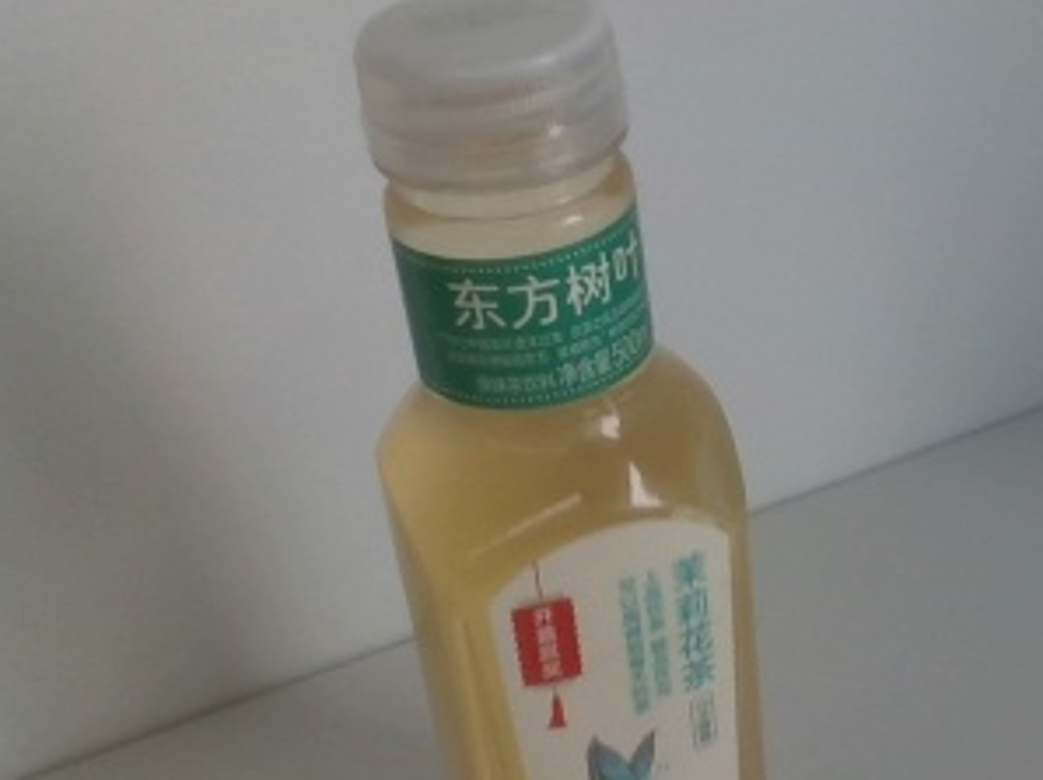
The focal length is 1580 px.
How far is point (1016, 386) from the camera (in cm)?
49.9
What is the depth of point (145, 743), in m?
0.41
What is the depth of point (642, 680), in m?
0.27
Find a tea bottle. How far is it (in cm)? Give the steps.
Pixel: (561, 533)
Edge pixels: (393, 539), (737, 461)
Apparent size = √((737 - 393)² + (539 - 461)²) = 353 px
Actual size ≈ 6.0 cm
Depth = focal length · actual size / apparent size = 1580 · 6.0 / 353 = 26.9 cm
